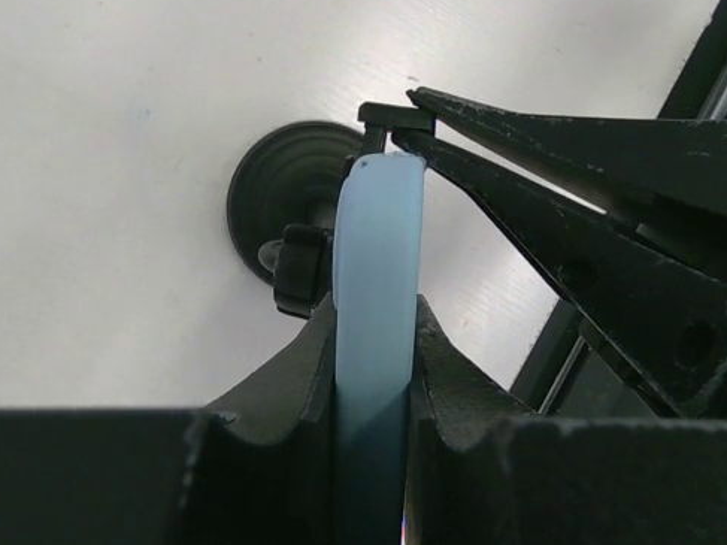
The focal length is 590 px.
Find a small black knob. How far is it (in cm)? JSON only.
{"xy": [297, 271], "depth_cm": 17.2}
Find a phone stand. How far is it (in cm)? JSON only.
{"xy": [279, 175], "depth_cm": 35.2}
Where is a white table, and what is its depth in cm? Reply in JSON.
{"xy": [76, 50], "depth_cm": 34.4}
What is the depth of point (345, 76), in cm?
36.9
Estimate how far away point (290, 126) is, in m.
0.354
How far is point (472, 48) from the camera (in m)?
0.380
